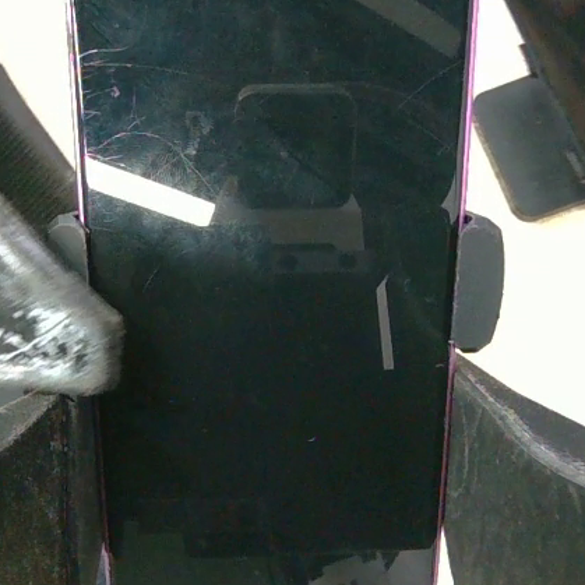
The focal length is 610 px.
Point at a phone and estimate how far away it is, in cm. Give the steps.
Position in the image: (272, 60)
Edge pixels: (94, 284), (453, 284)
Apparent span = 453 - 94 = 359 px
Real span ~ 6.6 cm
Distance from the camera = focal length * real span / apparent span = 610 * 6.6 / 359 = 11.2 cm
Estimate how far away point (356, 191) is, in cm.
10.8
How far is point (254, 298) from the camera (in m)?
0.113
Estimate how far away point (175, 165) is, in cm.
10.7
